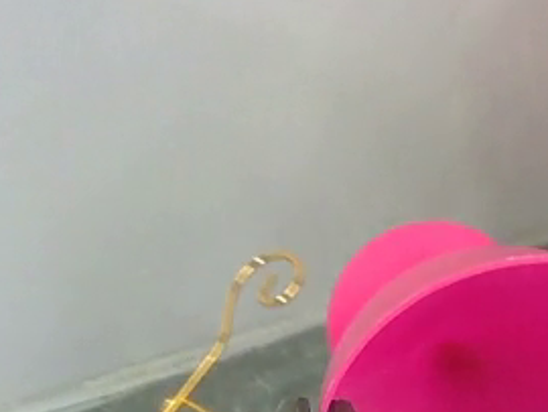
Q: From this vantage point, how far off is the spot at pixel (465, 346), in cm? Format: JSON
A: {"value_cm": 20.0}
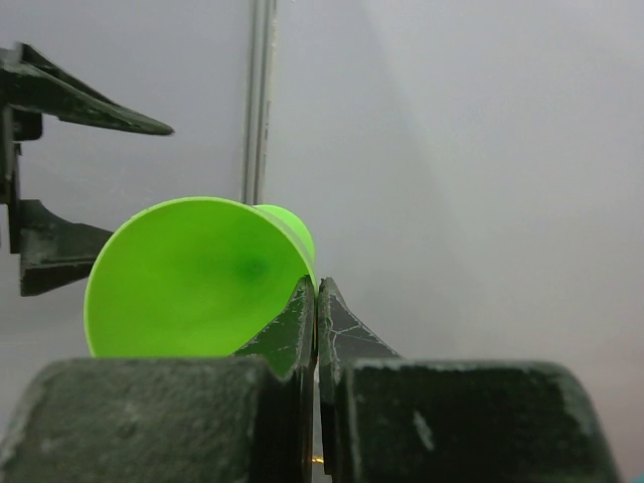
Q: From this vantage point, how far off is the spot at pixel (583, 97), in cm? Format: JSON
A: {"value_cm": 37.2}
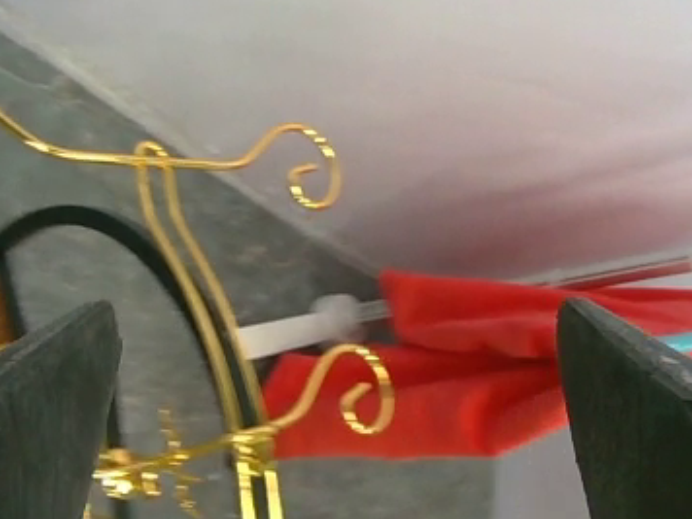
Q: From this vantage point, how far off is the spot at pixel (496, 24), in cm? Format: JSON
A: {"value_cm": 50.5}
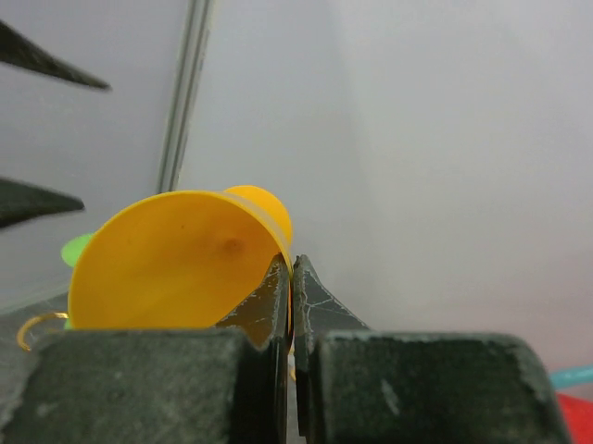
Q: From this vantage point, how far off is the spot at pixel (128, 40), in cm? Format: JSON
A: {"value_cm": 58.8}
